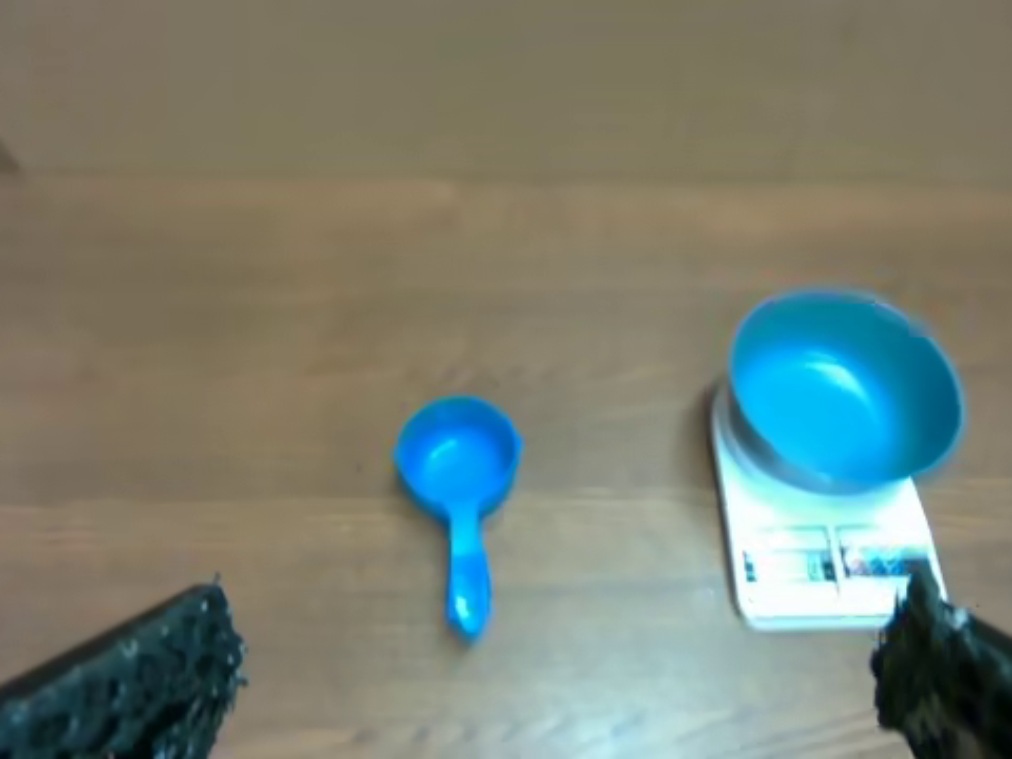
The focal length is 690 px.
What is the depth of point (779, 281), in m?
0.684
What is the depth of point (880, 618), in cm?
49.1
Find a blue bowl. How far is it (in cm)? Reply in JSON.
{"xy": [846, 382], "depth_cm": 56.1}
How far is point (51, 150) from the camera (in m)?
0.688
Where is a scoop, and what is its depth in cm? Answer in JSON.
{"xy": [456, 454], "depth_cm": 54.7}
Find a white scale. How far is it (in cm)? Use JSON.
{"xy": [827, 549], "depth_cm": 50.8}
